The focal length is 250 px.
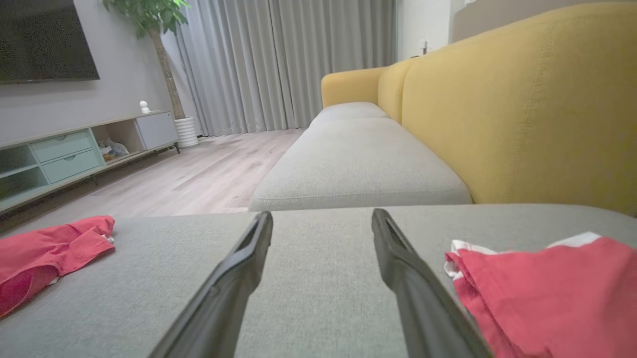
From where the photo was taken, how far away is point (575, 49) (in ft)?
1.247

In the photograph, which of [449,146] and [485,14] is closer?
[449,146]

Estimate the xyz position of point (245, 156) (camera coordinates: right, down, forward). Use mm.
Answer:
(-731, -422, 2430)

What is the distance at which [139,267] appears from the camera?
1.066 ft

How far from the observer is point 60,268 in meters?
0.328

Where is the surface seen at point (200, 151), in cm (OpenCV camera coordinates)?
(-140.2, -56.3, 289.3)

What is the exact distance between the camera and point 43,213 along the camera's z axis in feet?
5.379

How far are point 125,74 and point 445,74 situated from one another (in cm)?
324.3

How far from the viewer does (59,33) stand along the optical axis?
73.67 inches

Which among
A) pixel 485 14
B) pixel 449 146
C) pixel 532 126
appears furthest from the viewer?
pixel 485 14

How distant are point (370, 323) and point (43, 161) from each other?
2390mm

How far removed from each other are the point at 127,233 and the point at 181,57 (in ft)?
13.305

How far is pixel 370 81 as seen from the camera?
2.536 metres

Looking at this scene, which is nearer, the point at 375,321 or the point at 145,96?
the point at 375,321

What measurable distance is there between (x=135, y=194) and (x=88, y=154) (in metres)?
0.568

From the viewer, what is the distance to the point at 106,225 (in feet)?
1.364

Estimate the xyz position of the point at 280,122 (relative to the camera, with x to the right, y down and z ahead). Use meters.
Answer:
(-0.581, -1.173, 3.742)

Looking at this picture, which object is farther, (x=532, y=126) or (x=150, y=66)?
(x=150, y=66)

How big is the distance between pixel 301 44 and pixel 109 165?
2.679 meters

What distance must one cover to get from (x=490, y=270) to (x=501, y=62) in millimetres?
493

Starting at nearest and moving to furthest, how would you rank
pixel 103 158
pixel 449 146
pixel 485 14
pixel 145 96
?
1. pixel 449 146
2. pixel 485 14
3. pixel 103 158
4. pixel 145 96

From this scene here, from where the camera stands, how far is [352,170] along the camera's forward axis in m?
0.655

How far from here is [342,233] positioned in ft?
1.140
